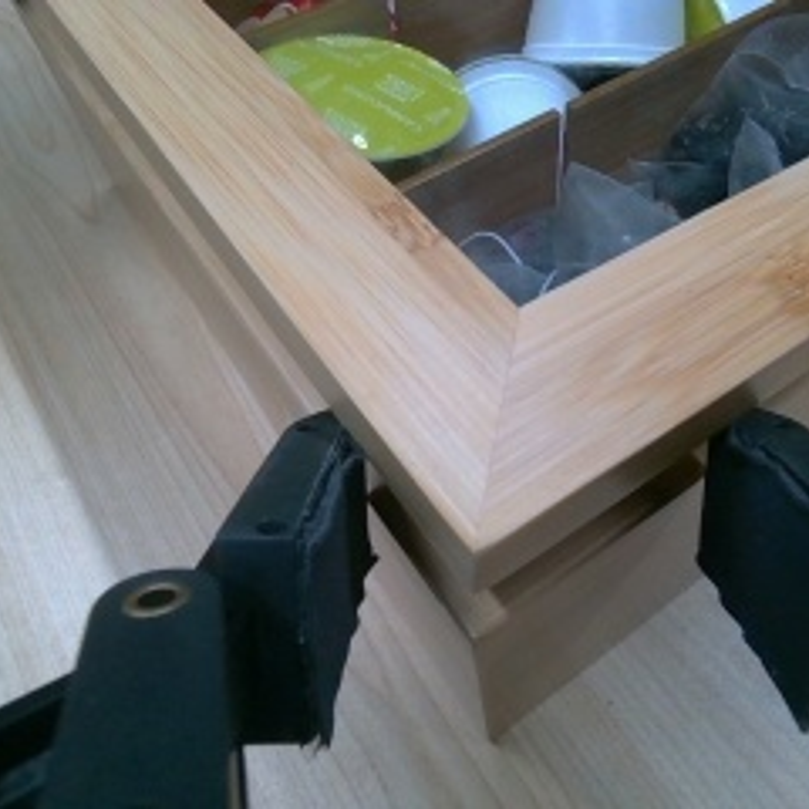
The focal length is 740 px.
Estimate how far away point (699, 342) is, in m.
0.085
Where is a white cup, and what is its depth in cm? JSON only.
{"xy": [608, 42], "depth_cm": 19.0}
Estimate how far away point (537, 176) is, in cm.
15.9
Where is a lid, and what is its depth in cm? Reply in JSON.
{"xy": [389, 96], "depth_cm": 16.8}
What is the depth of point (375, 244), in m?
0.093
